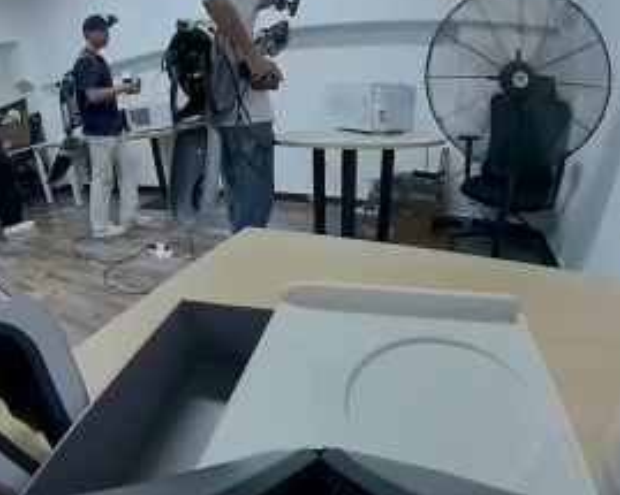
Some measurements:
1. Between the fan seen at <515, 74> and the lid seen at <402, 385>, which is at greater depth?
The fan
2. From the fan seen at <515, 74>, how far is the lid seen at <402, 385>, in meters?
1.66 m
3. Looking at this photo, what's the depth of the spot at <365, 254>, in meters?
0.42 m
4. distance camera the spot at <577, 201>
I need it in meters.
1.57 m
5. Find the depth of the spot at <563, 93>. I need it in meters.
1.20 m
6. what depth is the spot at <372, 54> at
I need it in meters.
2.35 m
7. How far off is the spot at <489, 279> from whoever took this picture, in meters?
0.35 m
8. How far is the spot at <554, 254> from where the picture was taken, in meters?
1.84 m
